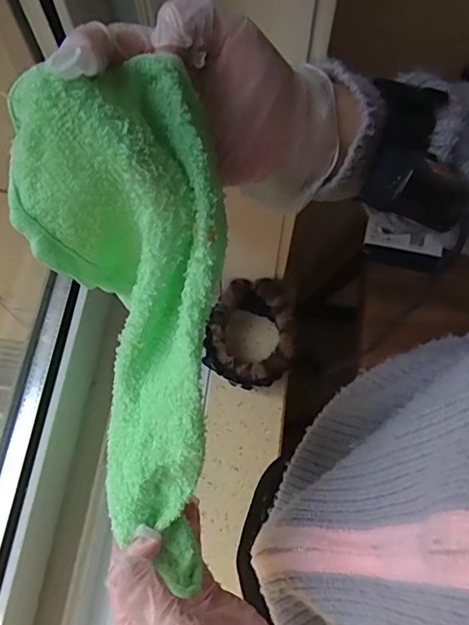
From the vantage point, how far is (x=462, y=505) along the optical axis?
8.92 inches

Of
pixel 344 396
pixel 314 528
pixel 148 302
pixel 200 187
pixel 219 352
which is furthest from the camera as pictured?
pixel 219 352

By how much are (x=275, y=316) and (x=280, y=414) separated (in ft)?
0.52

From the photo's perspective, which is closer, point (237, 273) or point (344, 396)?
point (344, 396)

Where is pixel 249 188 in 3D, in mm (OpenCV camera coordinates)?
(8, -71, 292)

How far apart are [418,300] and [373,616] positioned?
1.628ft

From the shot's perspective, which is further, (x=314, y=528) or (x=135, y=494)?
(x=314, y=528)

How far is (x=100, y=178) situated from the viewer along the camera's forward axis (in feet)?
0.71

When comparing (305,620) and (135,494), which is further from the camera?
(305,620)

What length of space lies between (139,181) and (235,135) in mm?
75

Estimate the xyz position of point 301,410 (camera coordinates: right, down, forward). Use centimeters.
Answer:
(19.4, 28.3, 143.6)

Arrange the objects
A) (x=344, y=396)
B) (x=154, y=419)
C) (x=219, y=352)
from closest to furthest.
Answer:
1. (x=154, y=419)
2. (x=344, y=396)
3. (x=219, y=352)

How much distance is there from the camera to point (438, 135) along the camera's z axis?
0.31m

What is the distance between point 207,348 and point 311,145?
538 millimetres

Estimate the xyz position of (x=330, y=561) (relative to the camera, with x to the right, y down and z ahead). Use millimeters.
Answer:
(66, 171, 338)

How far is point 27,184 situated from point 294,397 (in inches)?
50.11

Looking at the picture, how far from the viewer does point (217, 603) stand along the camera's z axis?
31.2 centimetres

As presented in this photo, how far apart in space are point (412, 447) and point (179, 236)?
0.18m

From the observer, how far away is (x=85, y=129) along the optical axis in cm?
19.9

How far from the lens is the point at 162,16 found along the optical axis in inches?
9.19

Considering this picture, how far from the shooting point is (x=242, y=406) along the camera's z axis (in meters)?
0.79

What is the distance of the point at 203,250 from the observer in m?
0.23

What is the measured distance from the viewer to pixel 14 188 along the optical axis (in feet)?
0.78
